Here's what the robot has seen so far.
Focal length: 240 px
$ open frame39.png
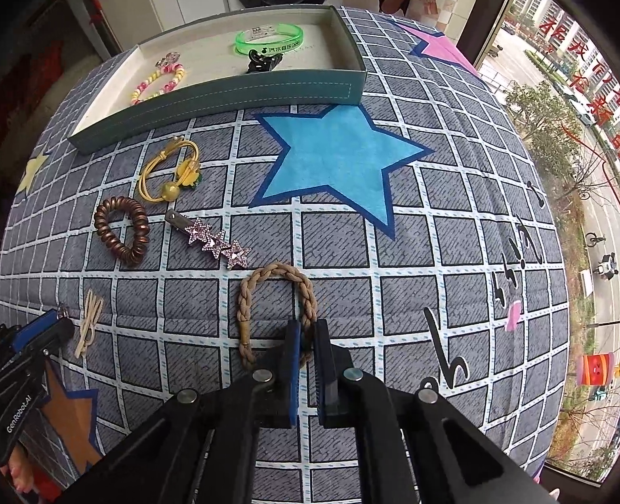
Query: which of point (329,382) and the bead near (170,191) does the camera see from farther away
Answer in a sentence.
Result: I think the bead near (170,191).
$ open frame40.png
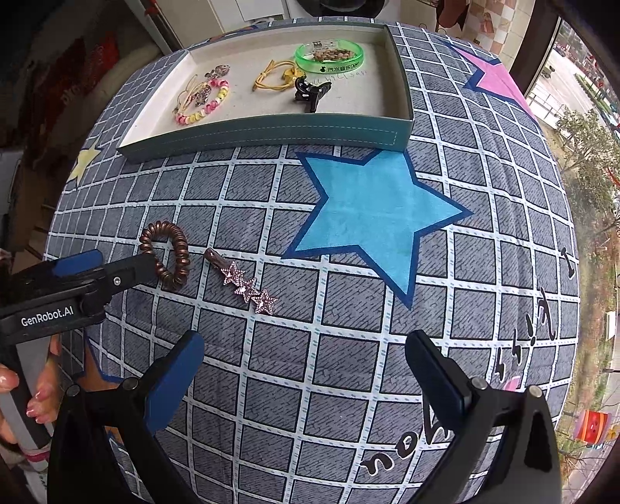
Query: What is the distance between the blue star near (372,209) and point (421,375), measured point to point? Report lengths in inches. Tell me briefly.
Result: Close to 4.3in.
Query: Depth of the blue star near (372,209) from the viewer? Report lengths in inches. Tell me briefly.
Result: About 6.1in from the camera.
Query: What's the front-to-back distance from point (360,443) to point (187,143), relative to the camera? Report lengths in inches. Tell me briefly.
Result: Roughly 2.2in.
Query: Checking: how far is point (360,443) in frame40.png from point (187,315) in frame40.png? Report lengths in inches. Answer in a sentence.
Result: The distance is about 6.0in.
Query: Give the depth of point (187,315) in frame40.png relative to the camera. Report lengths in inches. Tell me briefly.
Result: 6.2in or so.
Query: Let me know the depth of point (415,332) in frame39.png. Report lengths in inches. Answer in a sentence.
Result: It's about 5.0in away.
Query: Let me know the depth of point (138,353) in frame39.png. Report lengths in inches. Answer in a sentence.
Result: It's about 4.6in away.
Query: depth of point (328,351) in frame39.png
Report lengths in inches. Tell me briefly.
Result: Around 3.7in.
